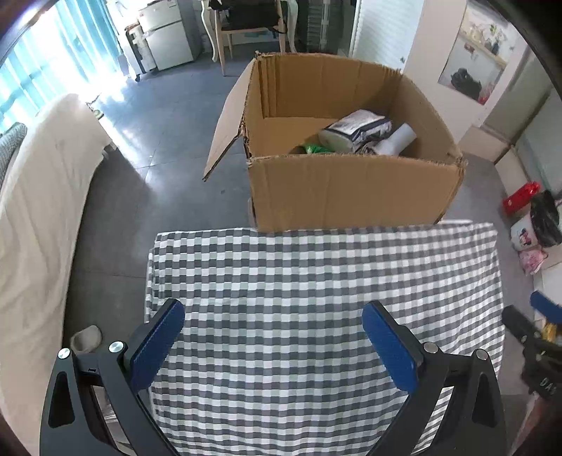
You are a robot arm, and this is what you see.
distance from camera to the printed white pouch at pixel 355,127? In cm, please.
That's 31.4 centimeters.
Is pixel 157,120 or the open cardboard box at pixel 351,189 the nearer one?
Should be the open cardboard box at pixel 351,189.
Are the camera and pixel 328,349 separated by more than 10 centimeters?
Yep
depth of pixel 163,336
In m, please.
Somewhere near 0.080 meters.
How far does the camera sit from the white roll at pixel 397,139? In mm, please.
323 millimeters, roughly.
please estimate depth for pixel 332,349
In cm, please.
The depth is 21.8 centimeters.
